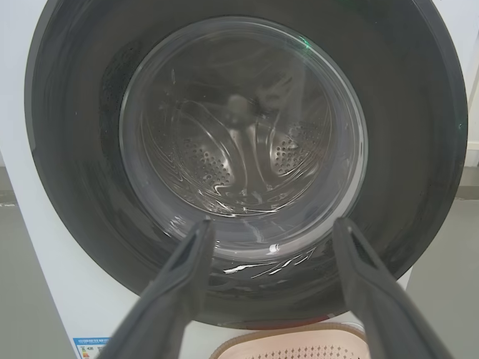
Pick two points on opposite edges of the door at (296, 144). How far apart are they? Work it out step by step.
Real size ≈ 46.3 cm
Endpoints: (29, 144), (466, 144)
Apparent size = 466 - 29 = 437 px
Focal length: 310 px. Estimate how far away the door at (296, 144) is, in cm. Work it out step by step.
Distance from the camera = focal length · real size / apparent size = 310 · 46.3 / 437 = 32.8 cm
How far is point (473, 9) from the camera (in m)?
0.363
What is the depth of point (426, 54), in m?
0.281
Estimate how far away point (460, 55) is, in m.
0.379
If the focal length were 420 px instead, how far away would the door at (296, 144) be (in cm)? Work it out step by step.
Distance from the camera = focal length · real size / apparent size = 420 · 46.3 / 437 = 44.5 cm
